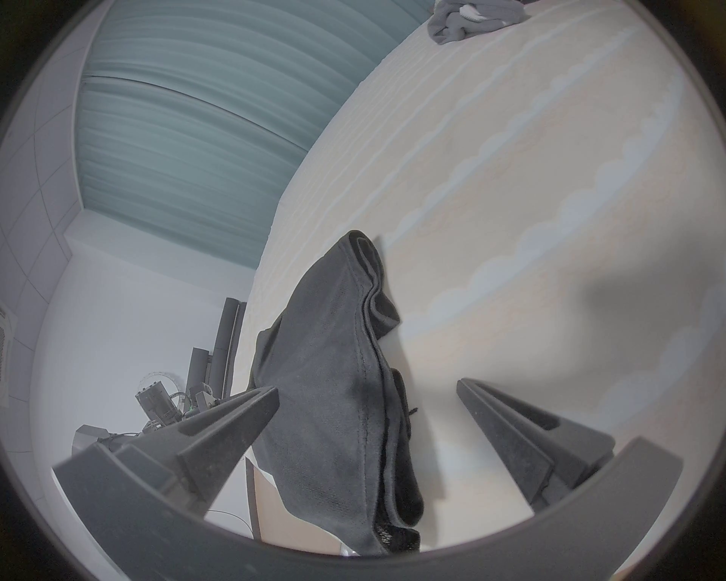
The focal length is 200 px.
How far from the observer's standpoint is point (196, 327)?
1.80 metres

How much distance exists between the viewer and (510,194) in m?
0.08

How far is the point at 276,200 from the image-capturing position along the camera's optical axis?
152.4cm

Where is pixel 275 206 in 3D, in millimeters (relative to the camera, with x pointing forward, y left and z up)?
(1574, 770, 748)

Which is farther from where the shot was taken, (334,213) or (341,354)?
(334,213)

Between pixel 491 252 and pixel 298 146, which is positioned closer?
pixel 491 252

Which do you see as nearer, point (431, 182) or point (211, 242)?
point (431, 182)

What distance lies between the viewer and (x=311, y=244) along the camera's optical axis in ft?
1.01

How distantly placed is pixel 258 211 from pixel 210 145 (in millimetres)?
699

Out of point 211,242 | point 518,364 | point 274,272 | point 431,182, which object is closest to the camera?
point 518,364

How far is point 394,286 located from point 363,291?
0.02 m

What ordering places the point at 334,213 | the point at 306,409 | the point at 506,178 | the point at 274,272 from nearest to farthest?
the point at 506,178, the point at 306,409, the point at 334,213, the point at 274,272

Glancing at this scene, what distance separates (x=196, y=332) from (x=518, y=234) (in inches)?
103.44

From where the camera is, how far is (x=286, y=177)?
1366mm

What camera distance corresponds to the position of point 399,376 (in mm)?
108

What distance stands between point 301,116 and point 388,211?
4.716ft

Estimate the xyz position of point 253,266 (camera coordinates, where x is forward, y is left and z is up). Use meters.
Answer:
(2.167, 1.311, 0.298)

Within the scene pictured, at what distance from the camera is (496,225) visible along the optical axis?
0.09m

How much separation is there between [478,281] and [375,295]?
0.211 feet

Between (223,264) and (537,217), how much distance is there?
2610 millimetres

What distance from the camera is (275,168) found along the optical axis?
50.84 inches

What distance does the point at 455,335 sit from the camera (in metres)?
0.09

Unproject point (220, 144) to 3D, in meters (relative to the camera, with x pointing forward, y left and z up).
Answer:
(1.035, 1.047, 1.081)
